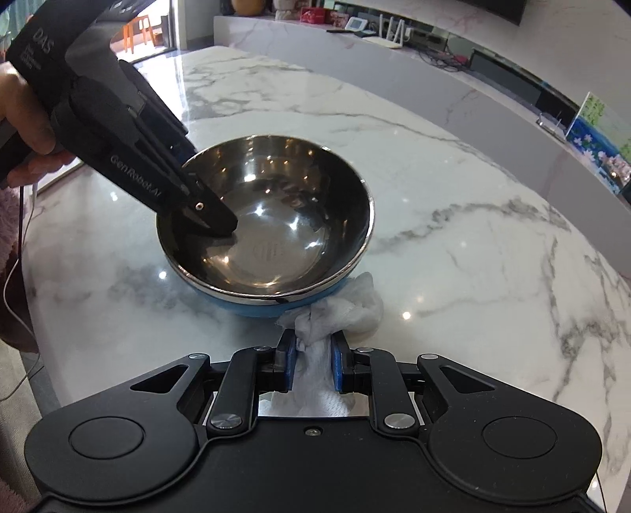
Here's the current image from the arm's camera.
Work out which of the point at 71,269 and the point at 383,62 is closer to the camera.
The point at 71,269.

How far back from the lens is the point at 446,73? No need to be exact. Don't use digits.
One hundred three centimetres.

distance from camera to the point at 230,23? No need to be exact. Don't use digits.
One hundred sixty-eight centimetres.

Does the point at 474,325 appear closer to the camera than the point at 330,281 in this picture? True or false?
False.

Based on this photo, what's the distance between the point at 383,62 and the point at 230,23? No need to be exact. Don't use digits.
One hundred forty-three centimetres.

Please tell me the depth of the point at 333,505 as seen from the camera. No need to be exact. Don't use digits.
Four centimetres.

